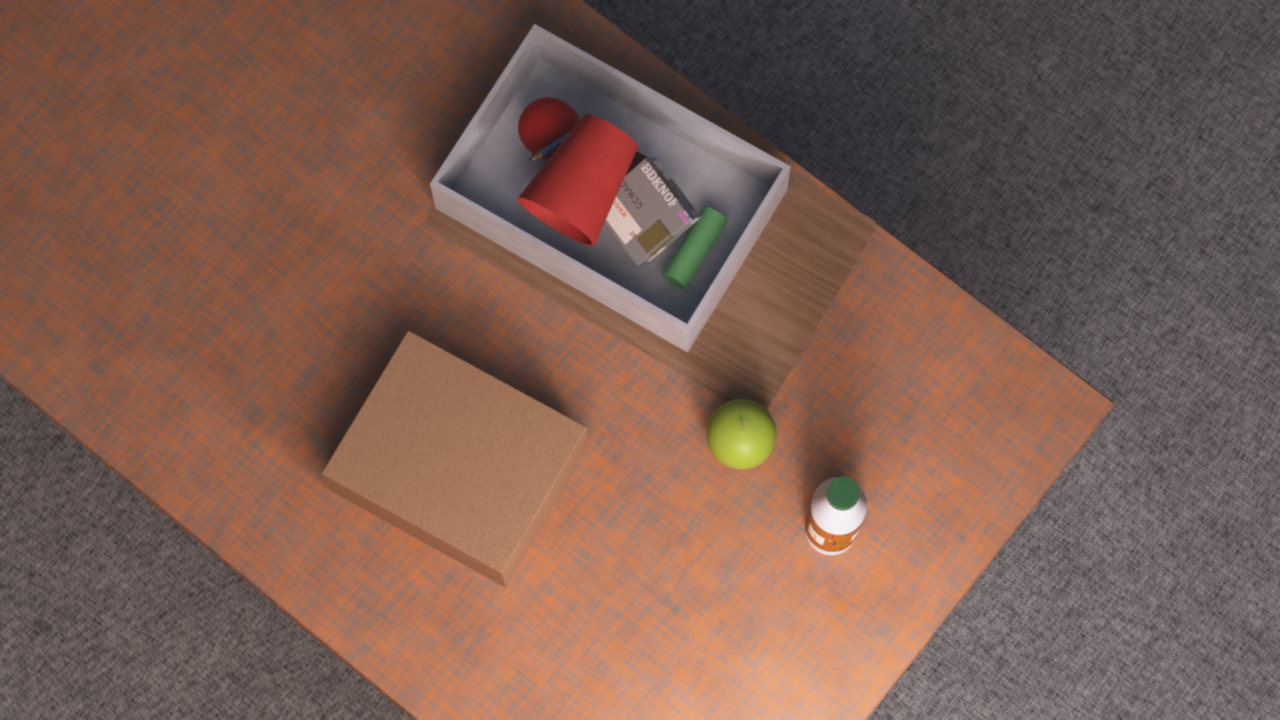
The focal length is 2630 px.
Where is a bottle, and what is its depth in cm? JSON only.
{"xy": [835, 515], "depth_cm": 246.8}
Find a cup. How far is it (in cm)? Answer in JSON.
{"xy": [581, 180], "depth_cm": 255.9}
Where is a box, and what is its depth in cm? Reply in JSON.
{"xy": [456, 458], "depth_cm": 254.5}
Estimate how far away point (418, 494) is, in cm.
253.5
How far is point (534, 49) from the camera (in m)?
2.699
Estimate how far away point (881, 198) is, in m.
3.337
